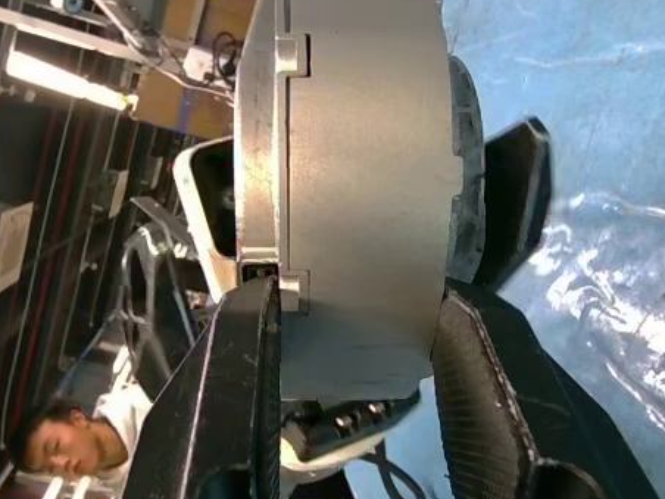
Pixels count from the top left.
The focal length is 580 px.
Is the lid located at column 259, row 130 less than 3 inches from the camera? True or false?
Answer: false
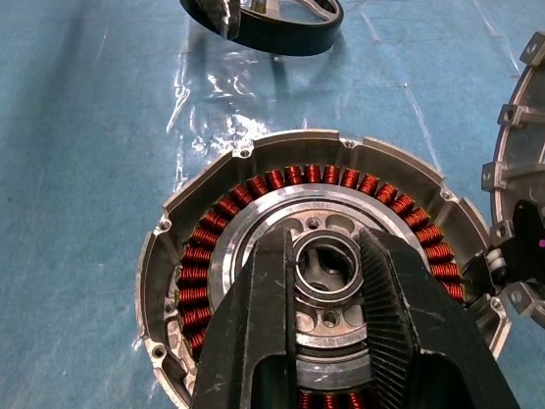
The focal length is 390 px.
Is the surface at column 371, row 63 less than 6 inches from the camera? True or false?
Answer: false
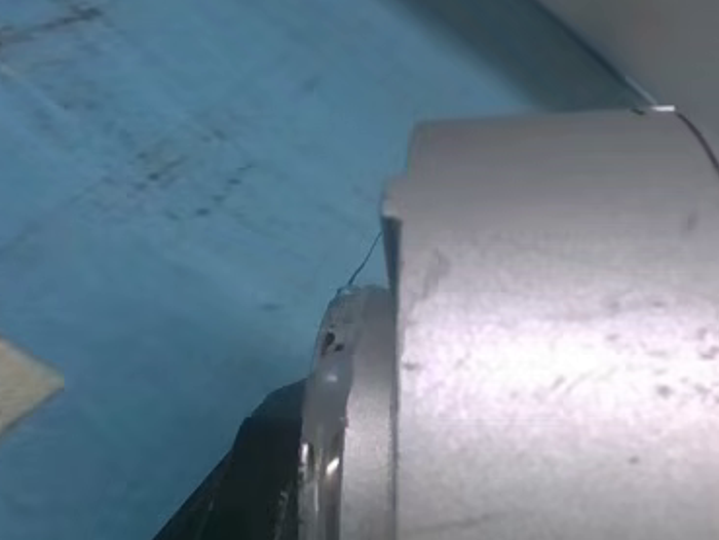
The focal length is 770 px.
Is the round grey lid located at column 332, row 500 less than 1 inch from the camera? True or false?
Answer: false
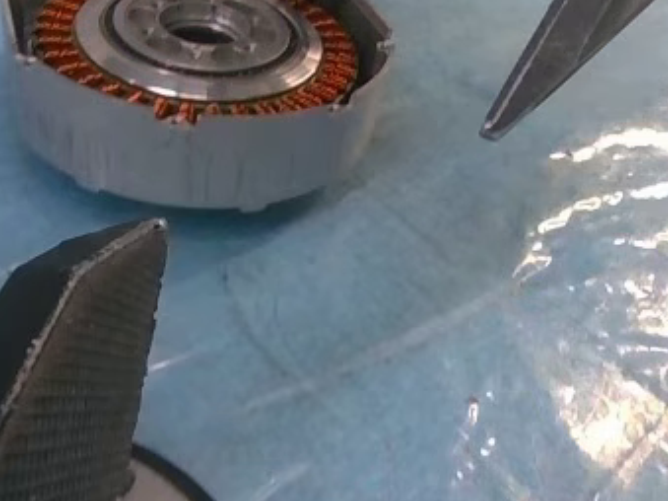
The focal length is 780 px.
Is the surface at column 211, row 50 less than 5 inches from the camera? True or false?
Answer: false
